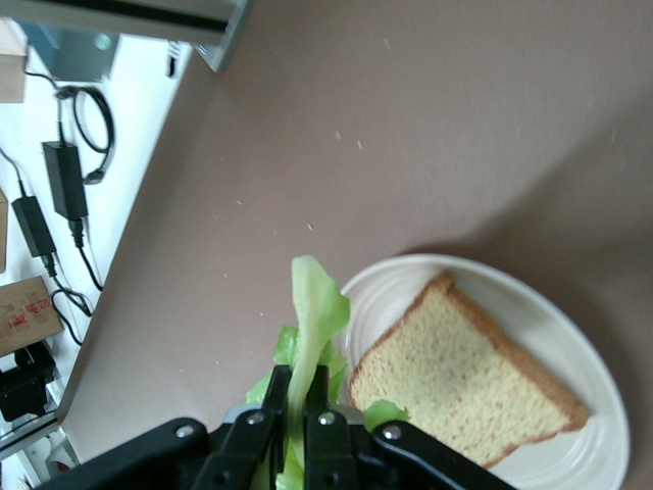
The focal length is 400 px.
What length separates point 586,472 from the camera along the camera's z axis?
8.89 inches

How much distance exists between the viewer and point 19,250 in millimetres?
841

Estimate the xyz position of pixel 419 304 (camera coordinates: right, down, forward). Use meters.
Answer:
(0.058, 0.037, 0.253)

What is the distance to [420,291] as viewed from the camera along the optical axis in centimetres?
25.3

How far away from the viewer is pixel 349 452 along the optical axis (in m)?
0.100

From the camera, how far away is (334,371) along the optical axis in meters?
0.155

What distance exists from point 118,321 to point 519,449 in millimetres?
591

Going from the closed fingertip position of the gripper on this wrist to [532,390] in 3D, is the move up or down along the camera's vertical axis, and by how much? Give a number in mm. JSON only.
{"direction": "down", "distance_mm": 24}

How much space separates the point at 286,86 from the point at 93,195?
404mm

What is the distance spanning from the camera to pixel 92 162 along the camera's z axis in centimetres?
53.7

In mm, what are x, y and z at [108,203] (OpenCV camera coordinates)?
(-303, -59, 539)

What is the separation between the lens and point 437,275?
247mm

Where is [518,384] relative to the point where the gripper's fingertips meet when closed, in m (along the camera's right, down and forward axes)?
(0.122, 0.021, 0.067)

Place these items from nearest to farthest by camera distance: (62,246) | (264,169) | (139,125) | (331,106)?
1. (331,106)
2. (264,169)
3. (139,125)
4. (62,246)

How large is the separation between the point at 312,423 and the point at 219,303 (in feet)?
1.123

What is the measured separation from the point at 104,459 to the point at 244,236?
289 millimetres

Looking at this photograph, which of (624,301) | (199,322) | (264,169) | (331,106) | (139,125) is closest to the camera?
(624,301)

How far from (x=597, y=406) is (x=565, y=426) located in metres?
0.020

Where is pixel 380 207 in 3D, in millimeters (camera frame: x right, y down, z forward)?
(36, -28, 281)

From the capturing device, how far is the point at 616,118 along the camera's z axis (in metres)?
0.188

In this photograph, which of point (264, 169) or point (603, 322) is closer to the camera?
point (603, 322)

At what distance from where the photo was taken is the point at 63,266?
28.14 inches

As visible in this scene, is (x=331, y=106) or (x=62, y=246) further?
(x=62, y=246)

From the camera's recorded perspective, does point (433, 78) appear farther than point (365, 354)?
No

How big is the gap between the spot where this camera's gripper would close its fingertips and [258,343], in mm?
261

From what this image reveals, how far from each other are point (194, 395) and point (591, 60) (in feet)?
1.807

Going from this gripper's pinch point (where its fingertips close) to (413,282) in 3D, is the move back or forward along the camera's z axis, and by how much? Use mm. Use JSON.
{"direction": "forward", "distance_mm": 94}
